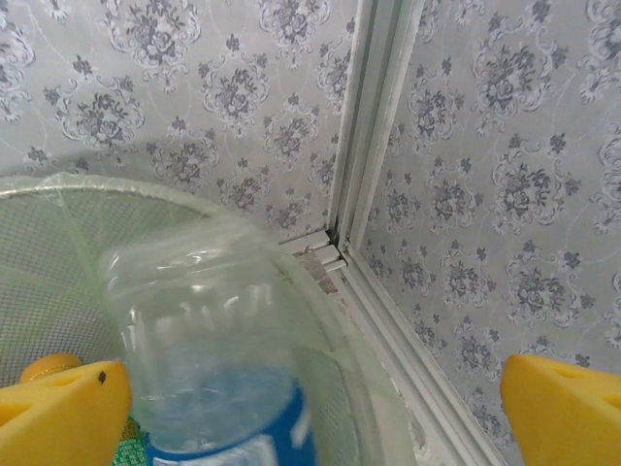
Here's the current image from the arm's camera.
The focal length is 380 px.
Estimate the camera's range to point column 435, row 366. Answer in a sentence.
The camera is 0.465 m from point column 435, row 366.

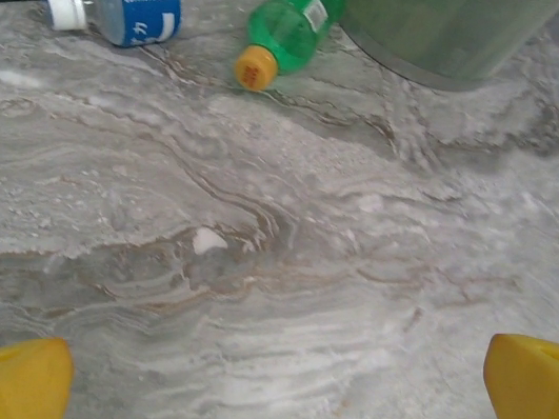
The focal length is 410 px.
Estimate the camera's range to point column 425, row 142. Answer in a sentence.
The camera is 0.380 m from point column 425, row 142.

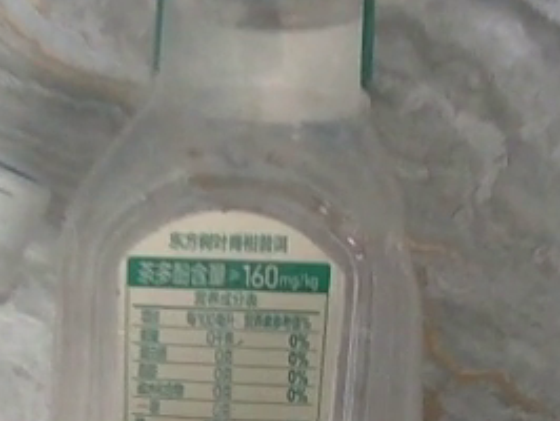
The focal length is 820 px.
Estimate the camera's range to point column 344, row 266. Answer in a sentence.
The camera is 0.116 m from point column 344, row 266.

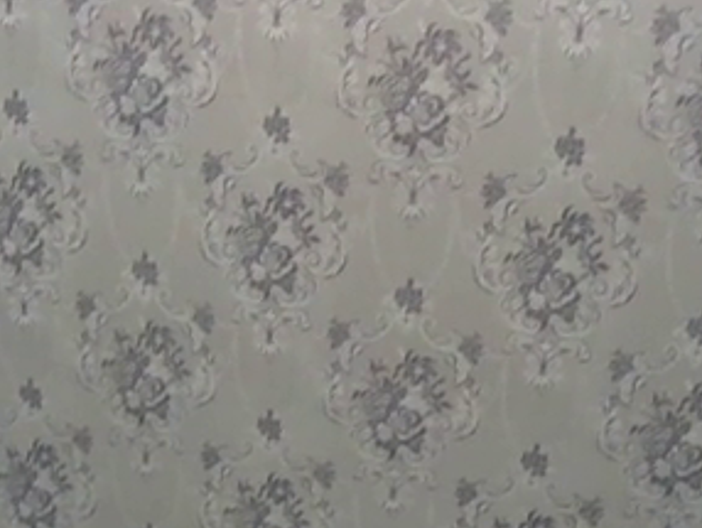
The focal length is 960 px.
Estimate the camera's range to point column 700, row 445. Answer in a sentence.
The camera is 0.379 m from point column 700, row 445.

